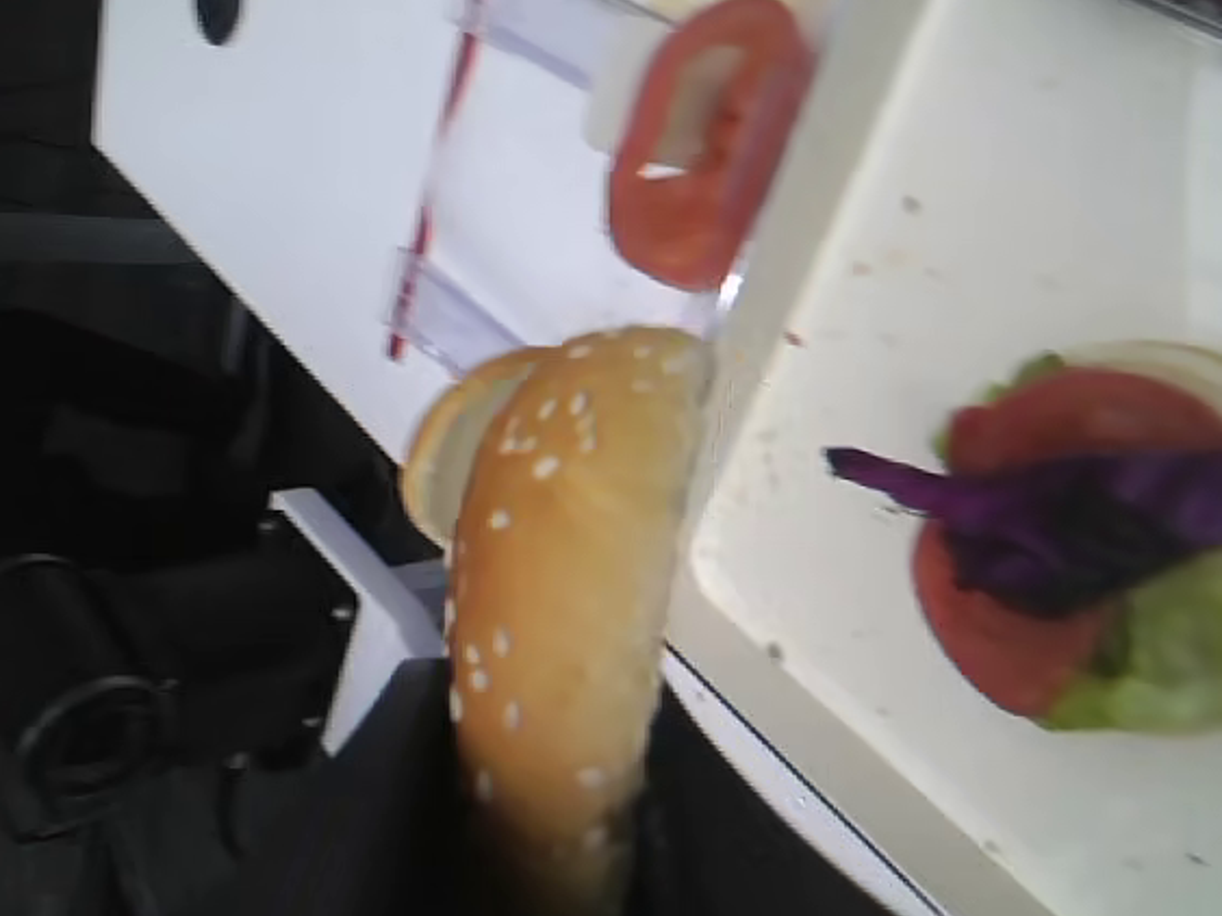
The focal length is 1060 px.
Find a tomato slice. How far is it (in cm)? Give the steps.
Pixel: (680, 224)
Edge pixels: (634, 108), (778, 162)
Size in pixels = sqrt((778 - 634)^2 + (162 - 108)^2) = 154 px
True size ≈ 4.5 cm
Distance from the camera = focal length * true size / size in pixels = 1060 * 4.5 / 154 = 31.0 cm
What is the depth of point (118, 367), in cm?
182.8
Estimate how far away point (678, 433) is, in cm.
8.5
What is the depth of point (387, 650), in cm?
49.5
